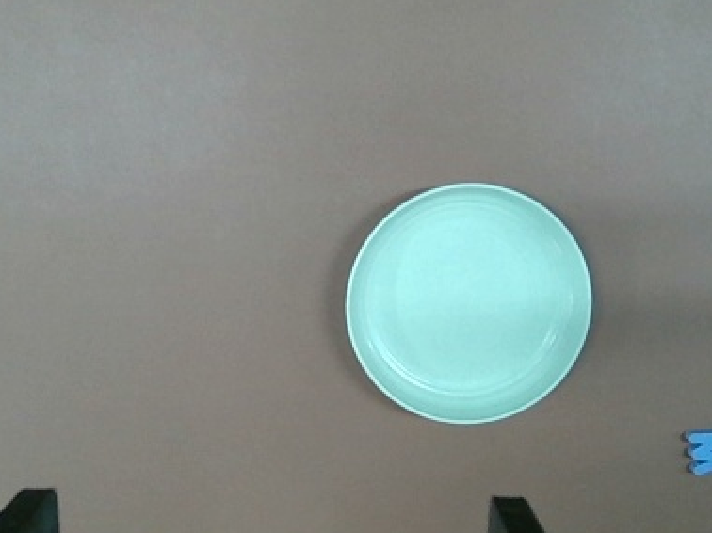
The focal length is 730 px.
Work out how far the spot at x=630, y=32 is from the camera's viewpoint. I need it in centimetres.

59.5

Estimate the camera's range to the spot at x=605, y=277. I need it in centimetres.

62.5

Estimate how far from the lens the spot at x=424, y=328 is. I need it in centimetres.

62.3

From the camera, how far is the spot at x=309, y=518? I need it in centimetres.

65.2

